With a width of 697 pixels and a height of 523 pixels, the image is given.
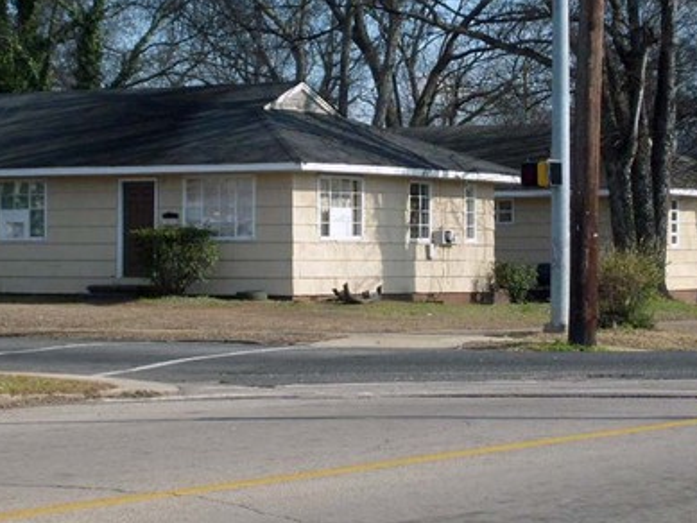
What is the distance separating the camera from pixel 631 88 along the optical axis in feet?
111

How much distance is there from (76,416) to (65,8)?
105 feet

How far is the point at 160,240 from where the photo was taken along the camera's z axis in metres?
29.0

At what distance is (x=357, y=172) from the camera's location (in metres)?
30.2

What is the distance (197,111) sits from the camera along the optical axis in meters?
33.2

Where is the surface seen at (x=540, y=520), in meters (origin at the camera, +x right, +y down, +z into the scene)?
(1.14, 1.54, 9.12)

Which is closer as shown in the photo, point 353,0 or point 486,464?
point 486,464

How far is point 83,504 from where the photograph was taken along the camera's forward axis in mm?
9559

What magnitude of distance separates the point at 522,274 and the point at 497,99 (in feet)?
47.8

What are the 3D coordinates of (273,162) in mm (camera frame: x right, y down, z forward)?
(-1420, -1877, 28924)

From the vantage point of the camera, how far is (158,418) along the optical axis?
1448 cm

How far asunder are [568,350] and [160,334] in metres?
6.45

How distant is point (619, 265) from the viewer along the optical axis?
84.9 feet

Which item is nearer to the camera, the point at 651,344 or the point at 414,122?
the point at 651,344

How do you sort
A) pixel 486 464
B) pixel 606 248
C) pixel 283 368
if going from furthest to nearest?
1. pixel 606 248
2. pixel 283 368
3. pixel 486 464

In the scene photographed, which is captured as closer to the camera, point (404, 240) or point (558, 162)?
point (558, 162)

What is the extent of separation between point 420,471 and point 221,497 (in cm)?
168

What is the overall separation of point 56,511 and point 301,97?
25.4 metres

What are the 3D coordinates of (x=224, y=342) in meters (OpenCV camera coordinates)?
(-1.87, 1.24, 23.23)

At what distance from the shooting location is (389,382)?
59.1 ft

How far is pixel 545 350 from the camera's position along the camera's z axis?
22.2m

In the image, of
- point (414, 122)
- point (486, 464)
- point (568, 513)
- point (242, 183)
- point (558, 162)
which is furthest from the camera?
point (414, 122)

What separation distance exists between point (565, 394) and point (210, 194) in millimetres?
14950
